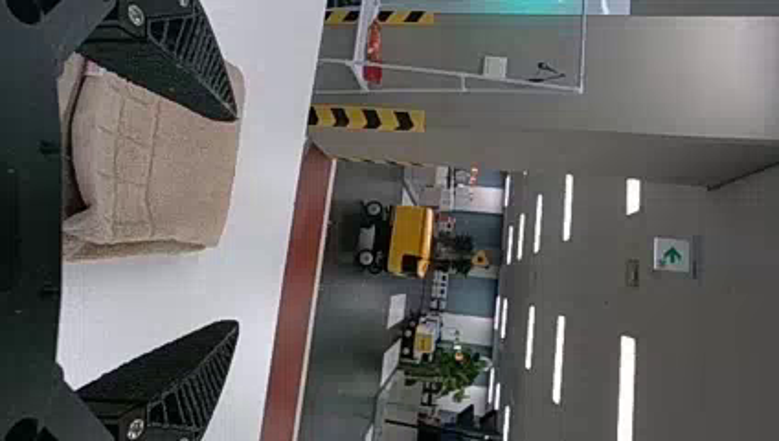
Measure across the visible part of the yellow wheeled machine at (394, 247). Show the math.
Physical size ≈ 73.8 cm
Edge pixels: (391, 273), (400, 205)
Size in pixels = √((400 − 391)² + (273 − 205)²) = 69 px
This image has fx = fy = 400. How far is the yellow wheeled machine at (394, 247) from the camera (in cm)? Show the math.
Distance = focal length × physical size / size in pixels = 400 × 73.8 / 69 = 427.8 cm
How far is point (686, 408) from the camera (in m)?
2.808
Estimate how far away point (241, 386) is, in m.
0.524
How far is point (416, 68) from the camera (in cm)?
195.2
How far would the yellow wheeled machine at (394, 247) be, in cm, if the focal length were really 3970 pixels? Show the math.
Distance = focal length × physical size / size in pixels = 3970 × 73.8 / 69 = 4246.2 cm
